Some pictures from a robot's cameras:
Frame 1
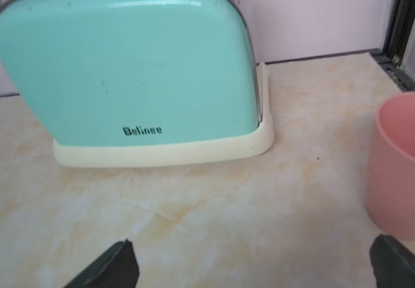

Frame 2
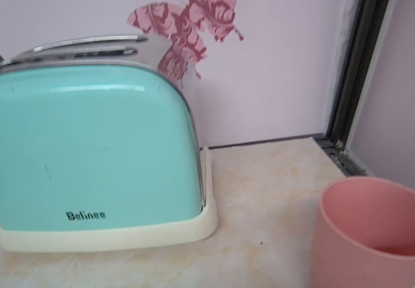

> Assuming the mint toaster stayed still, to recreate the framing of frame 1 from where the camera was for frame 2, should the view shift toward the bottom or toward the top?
Toward the bottom.
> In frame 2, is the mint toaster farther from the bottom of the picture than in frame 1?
No.
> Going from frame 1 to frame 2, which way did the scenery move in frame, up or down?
Down.
